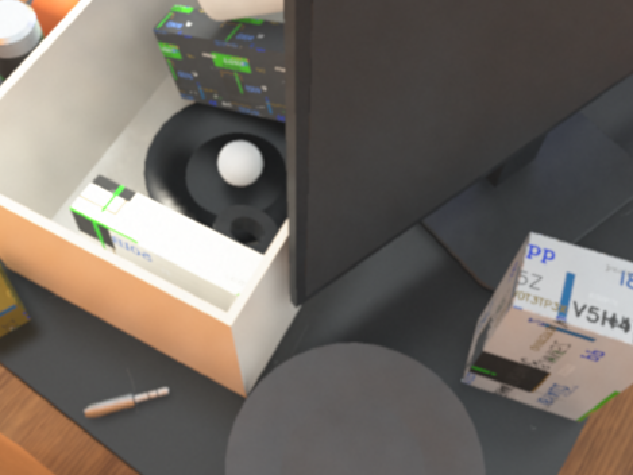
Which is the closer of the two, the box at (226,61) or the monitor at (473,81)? The monitor.
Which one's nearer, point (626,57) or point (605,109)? Point (626,57).
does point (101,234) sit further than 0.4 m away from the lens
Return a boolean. True
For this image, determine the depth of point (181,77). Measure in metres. Approximately 0.740 m.
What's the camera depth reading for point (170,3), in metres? Approximately 0.741 m.
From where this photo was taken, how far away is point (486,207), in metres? Approximately 0.723 m.
